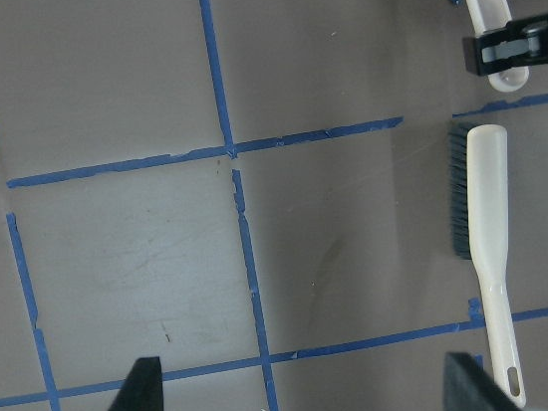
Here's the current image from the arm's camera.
Q: Is the separation between the point at [383, 203] and the camera under 0.3 m?
A: no
Q: Would you say the point at [363, 232] lies more than 1.3 m from where the camera is?
A: no
Q: what's the real distance the point at [383, 203] to the point at [284, 87]
A: 0.163 m
Q: camera to the point at [485, 172] distance pls
A: 0.448 m
Q: I want to know how far the point at [9, 364] is from the camera.
A: 0.502 m
Q: does the camera sit more than 1 m from the point at [85, 187]
A: no
Q: Looking at this photo, what's the depth of the point at [284, 87]?
A: 0.477 m
Q: The point at [437, 4]: more than 1 m from the lens or not?
A: no
